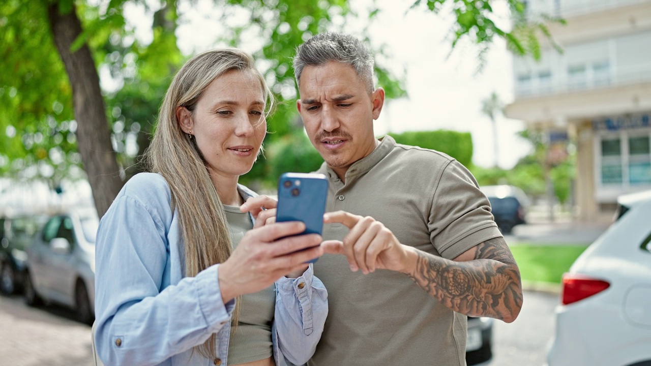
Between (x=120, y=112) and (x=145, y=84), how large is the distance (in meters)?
2.44

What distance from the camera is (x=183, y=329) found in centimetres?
150

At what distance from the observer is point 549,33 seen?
359cm

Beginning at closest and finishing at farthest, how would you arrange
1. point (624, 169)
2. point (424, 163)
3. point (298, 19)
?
point (424, 163), point (298, 19), point (624, 169)

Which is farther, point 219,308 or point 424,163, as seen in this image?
point 424,163

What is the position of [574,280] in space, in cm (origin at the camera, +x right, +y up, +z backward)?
(162, -63, -355)

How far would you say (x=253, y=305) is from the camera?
2.03 meters

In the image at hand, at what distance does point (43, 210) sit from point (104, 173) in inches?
1838

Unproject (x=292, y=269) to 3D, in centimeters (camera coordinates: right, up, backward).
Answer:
(-8, -22, -140)

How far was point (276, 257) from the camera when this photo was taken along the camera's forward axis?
4.43 ft

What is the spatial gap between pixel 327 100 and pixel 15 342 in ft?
25.3

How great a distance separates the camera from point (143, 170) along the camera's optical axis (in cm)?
238

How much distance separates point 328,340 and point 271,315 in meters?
0.28

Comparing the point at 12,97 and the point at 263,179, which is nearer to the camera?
the point at 12,97

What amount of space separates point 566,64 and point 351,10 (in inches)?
771

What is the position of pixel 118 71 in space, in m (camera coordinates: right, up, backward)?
(-3.12, 1.69, -8.24)

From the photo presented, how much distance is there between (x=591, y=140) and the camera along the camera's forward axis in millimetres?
23219

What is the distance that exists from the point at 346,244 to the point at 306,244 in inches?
9.2

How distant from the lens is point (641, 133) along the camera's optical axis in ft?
72.0

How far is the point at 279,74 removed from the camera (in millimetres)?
4637

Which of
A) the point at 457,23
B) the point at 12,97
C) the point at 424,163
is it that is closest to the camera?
the point at 424,163

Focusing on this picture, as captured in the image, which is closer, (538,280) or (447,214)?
(447,214)

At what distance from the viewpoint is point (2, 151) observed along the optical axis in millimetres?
9156
